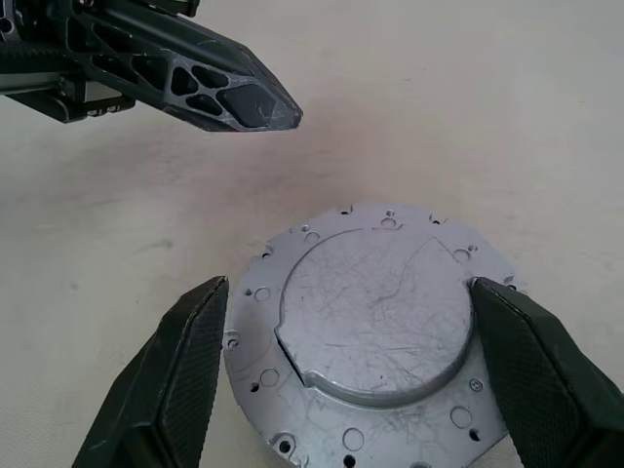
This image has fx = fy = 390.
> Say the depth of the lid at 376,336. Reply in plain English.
Measured from the camera, the lid at 376,336 is 9 cm away.
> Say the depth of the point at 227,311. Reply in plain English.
Measured from the camera, the point at 227,311 is 14 cm away.
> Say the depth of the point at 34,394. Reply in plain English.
Measured from the camera, the point at 34,394 is 14 cm away.
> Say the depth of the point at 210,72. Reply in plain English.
Measured from the camera, the point at 210,72 is 11 cm away.
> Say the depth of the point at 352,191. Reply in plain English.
Measured from the camera, the point at 352,191 is 19 cm away.
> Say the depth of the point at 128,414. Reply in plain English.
Measured from the camera, the point at 128,414 is 6 cm away.
